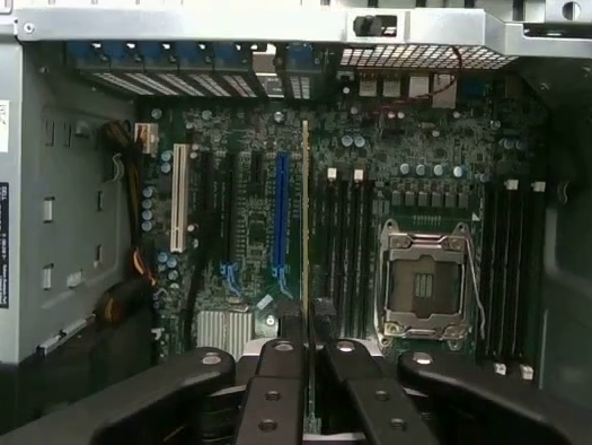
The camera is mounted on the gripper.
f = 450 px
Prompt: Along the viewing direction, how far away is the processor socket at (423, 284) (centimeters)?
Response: 35.2 cm

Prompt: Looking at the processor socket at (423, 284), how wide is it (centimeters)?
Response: 7.0 cm

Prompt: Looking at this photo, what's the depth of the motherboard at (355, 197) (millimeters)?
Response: 354 mm

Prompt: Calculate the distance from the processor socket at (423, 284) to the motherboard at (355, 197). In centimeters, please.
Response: 8.7 cm

